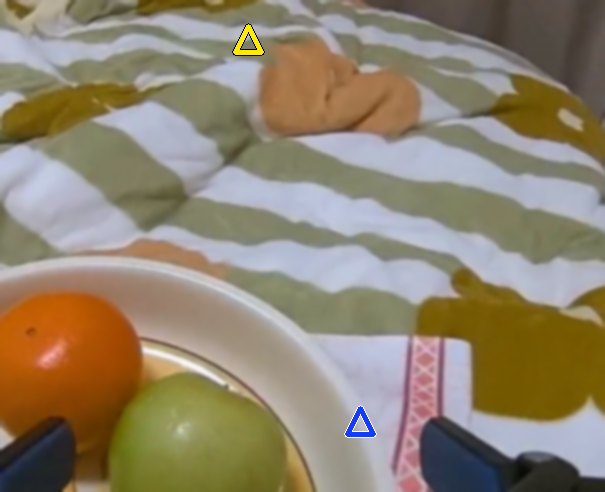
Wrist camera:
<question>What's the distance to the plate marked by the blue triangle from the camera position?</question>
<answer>0.187 m</answer>
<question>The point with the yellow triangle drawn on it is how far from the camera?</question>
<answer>0.861 m</answer>
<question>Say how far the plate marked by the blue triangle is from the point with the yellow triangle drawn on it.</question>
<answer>0.780 m</answer>
